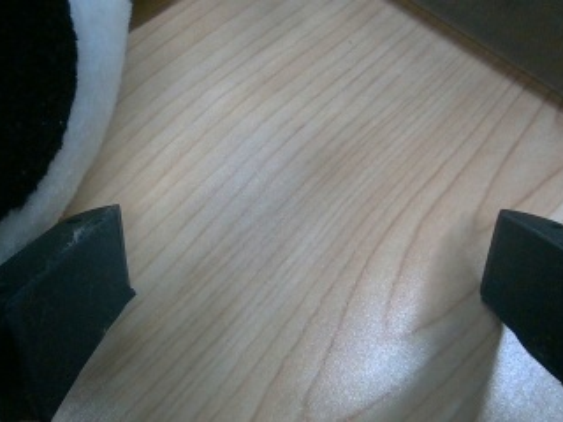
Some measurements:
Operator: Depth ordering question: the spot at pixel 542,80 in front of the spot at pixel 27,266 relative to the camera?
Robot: No.
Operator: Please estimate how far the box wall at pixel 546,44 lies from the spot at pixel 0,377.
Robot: approx 17.7 cm
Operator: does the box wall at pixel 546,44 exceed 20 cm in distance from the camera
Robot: No.
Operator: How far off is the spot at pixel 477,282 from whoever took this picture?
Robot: That's 9.9 cm.
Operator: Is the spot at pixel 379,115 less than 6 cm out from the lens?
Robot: No.
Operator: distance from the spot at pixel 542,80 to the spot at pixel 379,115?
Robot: Around 5.8 cm, point to point.
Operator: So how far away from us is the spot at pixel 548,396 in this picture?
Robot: Depth: 8.9 cm.
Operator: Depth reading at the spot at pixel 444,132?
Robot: Somewhere near 12.0 cm.
